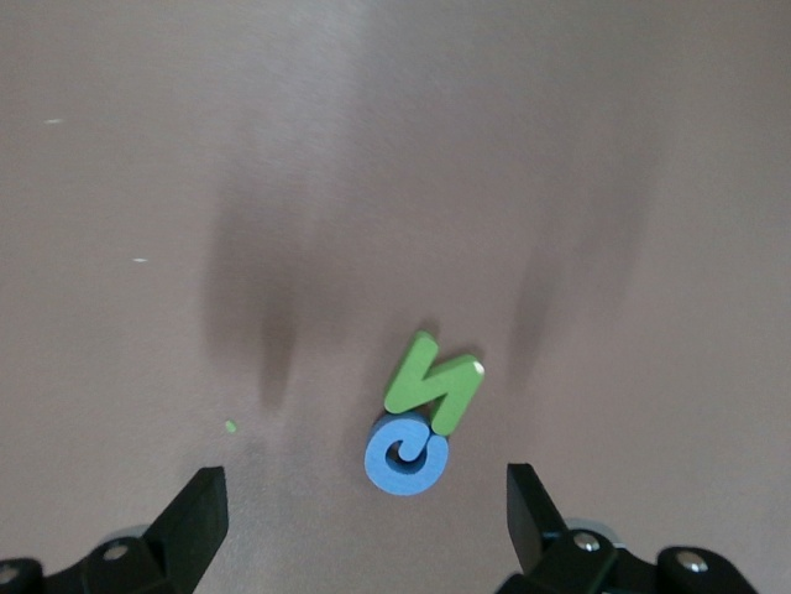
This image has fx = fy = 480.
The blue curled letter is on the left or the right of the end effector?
right
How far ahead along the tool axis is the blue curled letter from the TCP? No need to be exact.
around 2 cm
